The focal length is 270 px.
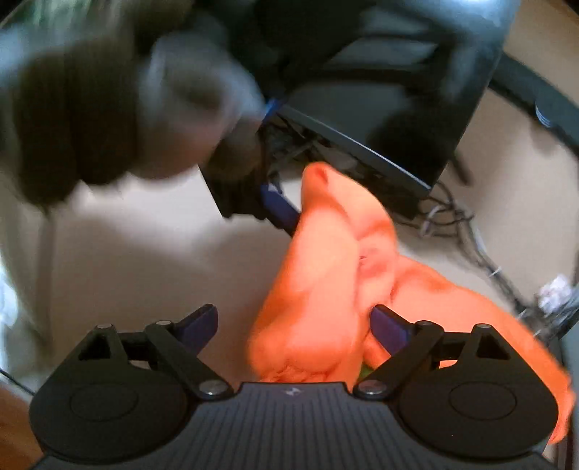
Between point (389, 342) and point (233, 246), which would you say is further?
point (233, 246)

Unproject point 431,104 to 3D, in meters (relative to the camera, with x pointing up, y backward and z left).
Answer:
(0.168, -0.255, -0.161)

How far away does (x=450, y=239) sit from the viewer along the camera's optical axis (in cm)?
44.2

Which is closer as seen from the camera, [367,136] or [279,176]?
[367,136]

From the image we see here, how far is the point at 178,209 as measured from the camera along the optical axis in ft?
0.81

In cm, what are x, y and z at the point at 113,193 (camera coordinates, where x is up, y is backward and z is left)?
(5.6, -23.1, 18.5)

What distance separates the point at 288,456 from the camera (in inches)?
1.45

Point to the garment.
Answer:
(326, 289)

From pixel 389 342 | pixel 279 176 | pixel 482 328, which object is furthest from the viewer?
pixel 279 176

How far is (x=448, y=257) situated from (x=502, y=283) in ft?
0.48

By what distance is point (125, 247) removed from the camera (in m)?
0.19

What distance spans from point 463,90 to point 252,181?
0.27 metres

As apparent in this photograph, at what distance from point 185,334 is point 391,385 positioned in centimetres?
7.2

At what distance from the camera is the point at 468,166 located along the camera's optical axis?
0.41 m

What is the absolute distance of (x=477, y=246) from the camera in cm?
43.2

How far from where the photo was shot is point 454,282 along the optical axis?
32.9cm

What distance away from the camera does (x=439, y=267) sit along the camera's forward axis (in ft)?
1.13

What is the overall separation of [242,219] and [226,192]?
0.294ft
